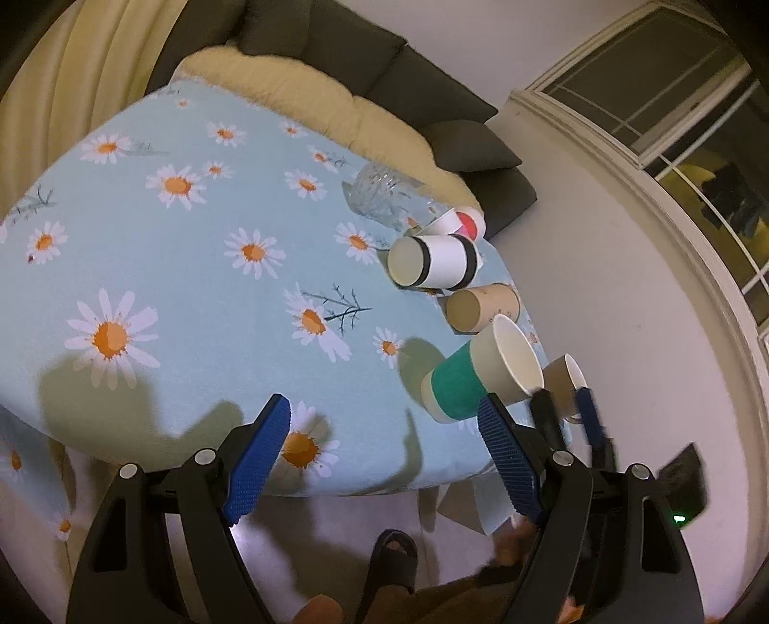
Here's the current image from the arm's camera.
Q1. If the two were slid sideways, each keeping its distance from the camera, until they overlapped in the picture, which of the black-banded white cup at (447,263) or the teal-banded paper cup at (500,363) would be on top?
A1. the teal-banded paper cup

Q2. Should the photographer's focus distance for the black-banded white cup at (447,263) be set nearer or farther compared with that for the teal-banded paper cup at (500,363)?
A2. farther

